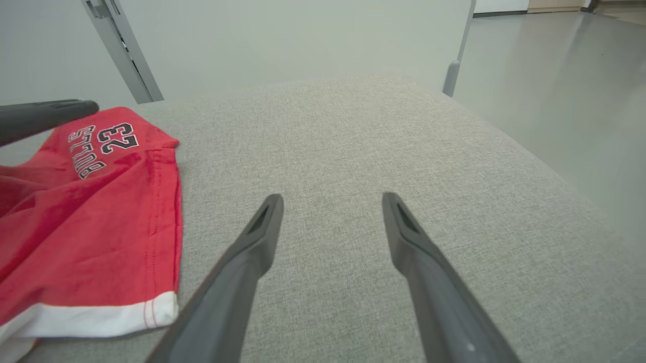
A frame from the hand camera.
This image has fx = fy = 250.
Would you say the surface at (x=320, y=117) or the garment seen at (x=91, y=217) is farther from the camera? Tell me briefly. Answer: The surface at (x=320, y=117), by depth.
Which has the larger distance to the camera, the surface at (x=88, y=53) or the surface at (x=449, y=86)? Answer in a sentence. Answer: The surface at (x=449, y=86) is the farther one.
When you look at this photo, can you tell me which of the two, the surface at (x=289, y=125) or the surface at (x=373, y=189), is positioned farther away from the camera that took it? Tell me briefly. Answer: Farther: the surface at (x=289, y=125)
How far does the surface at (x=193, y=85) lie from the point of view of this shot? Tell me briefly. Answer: Somewhere near 69.5cm.
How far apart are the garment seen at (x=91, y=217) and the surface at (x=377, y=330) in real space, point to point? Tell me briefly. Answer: ~22.4cm
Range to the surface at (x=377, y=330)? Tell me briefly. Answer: Estimated at 14.8cm.
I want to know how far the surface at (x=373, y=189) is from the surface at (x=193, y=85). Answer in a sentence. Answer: The distance is about 68.5cm.
